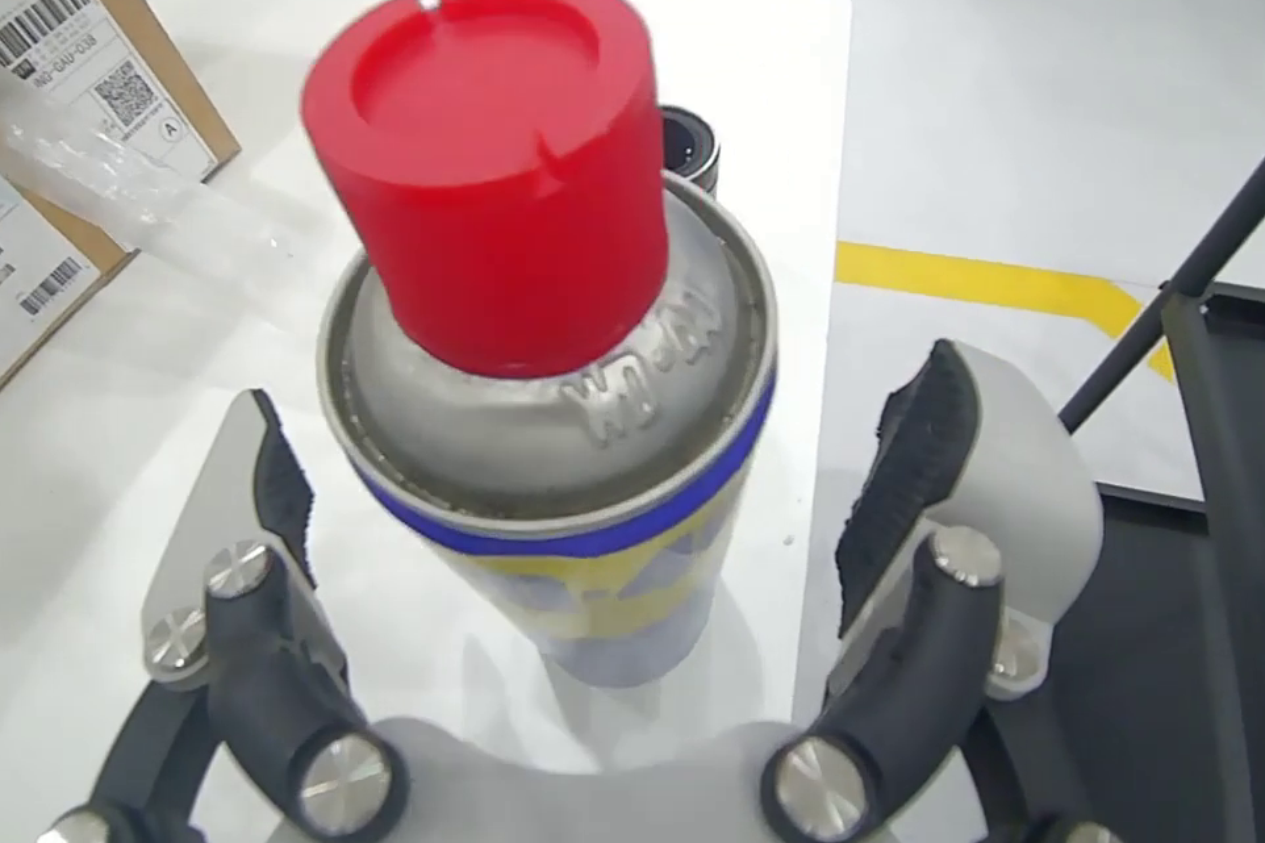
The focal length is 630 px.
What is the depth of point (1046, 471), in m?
0.080
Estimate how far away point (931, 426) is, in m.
0.093
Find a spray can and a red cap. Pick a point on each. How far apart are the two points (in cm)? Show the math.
Spray can: at (546, 367), depth ≈ 7.2 cm
Red cap: at (488, 136), depth ≈ 5.4 cm
Gap in the image plane ≈ 2.1 cm
Depth gap = 7.2 - 5.4 = 1.8 cm
Total distance = √(gap in the image plane² + depth gap²) = √(2.1² + 1.8²) = 2.8 cm
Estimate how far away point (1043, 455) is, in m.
0.082
